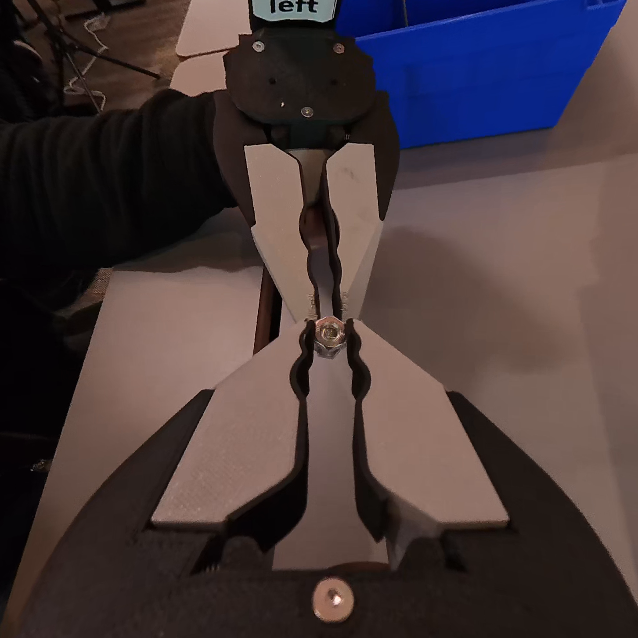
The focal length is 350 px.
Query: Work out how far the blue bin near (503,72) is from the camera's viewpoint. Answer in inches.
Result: 11.5
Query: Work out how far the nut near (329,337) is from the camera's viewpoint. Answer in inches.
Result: 6.0
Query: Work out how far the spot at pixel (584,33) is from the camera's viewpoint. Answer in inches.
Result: 10.4
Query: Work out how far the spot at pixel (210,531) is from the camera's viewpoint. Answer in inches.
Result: 2.3
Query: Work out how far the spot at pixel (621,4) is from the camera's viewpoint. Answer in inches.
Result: 9.8
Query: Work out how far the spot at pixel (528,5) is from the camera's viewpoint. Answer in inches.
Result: 9.9
